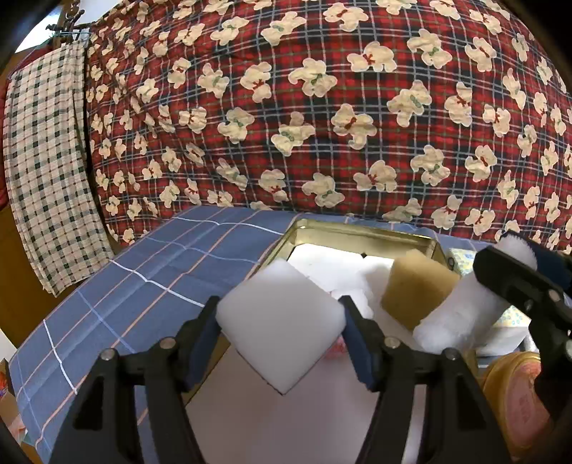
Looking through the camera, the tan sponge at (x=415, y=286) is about 6.5 in away.
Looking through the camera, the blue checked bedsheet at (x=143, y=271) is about 11.3 in away.
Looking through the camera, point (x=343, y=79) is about 10.0 in away.
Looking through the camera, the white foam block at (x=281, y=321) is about 3.9 in away.
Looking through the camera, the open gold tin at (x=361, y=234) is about 10.9 in away.
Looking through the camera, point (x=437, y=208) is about 12.7 in away.
